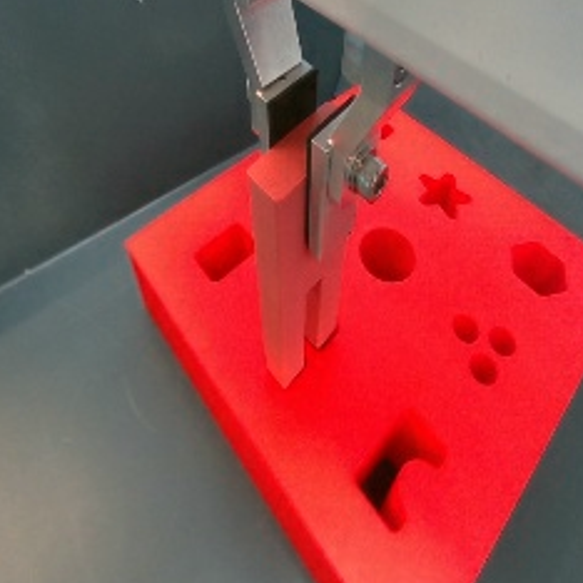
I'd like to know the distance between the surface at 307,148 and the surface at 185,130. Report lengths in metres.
Approx. 0.240 m.
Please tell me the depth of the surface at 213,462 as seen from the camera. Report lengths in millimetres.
Approx. 230 mm.
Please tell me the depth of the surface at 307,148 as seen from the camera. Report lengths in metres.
Approx. 0.124 m.
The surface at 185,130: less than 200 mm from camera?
No.
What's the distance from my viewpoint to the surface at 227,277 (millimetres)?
Approx. 234 mm.
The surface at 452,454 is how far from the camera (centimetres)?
Approx. 18.5 cm.
